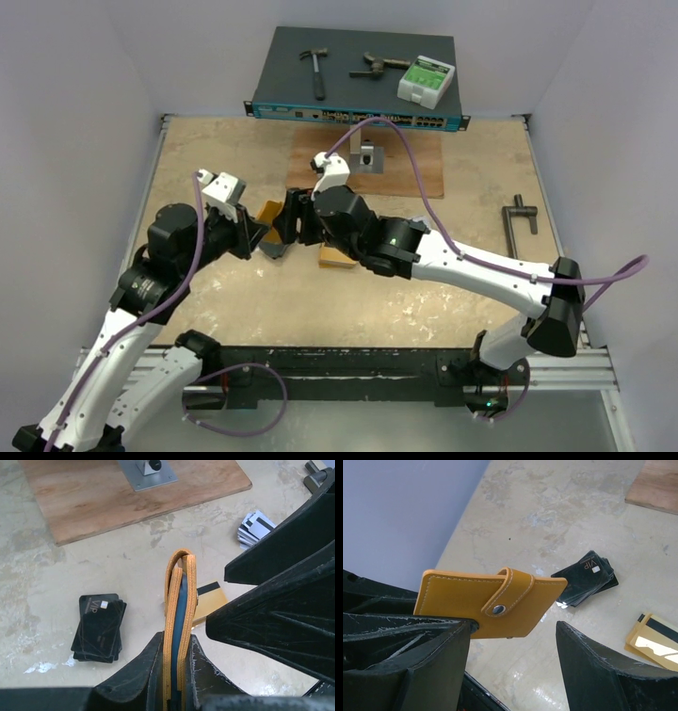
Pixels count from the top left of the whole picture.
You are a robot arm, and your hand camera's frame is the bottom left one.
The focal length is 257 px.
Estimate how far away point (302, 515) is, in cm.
14.7
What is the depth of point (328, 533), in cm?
14.7
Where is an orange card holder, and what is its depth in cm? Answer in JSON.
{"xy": [178, 600], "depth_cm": 10.5}
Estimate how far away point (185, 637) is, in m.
0.104
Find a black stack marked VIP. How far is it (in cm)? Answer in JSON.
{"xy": [99, 628], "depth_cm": 36.5}
